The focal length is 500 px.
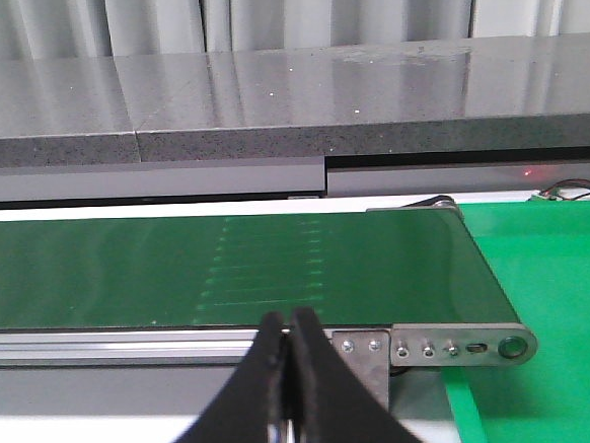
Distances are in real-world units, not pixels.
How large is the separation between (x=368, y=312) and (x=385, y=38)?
3.061 ft

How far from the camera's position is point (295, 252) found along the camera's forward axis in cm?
37.1

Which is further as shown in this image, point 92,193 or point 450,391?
point 92,193

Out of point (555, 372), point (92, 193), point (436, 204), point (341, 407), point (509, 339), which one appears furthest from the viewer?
point (92, 193)

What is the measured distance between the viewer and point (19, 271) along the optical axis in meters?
0.367

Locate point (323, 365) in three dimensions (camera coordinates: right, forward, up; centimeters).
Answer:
(0.5, 8.7, -2.5)

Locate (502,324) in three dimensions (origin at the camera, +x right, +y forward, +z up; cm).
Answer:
(11.8, 29.0, -5.9)

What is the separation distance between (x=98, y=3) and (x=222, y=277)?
0.971 m

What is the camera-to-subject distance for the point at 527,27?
105.6 centimetres

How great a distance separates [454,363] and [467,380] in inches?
0.97

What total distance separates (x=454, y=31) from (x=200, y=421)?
115.5 centimetres

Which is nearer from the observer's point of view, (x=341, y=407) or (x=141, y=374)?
(x=341, y=407)

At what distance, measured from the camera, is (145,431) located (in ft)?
1.056

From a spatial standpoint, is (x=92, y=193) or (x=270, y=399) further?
(x=92, y=193)

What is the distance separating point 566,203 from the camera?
0.503 m

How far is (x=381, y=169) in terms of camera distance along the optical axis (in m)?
0.609

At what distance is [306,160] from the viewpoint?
0.601 m

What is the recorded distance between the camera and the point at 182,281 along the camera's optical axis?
1.132ft

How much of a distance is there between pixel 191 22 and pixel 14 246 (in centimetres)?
81.0

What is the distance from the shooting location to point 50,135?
578 millimetres

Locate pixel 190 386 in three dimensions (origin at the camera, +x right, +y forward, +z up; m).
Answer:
(-0.074, 0.354, -0.116)

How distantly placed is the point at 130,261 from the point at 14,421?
5.01 inches

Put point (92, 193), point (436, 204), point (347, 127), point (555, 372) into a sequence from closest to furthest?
point (555, 372) < point (436, 204) < point (347, 127) < point (92, 193)
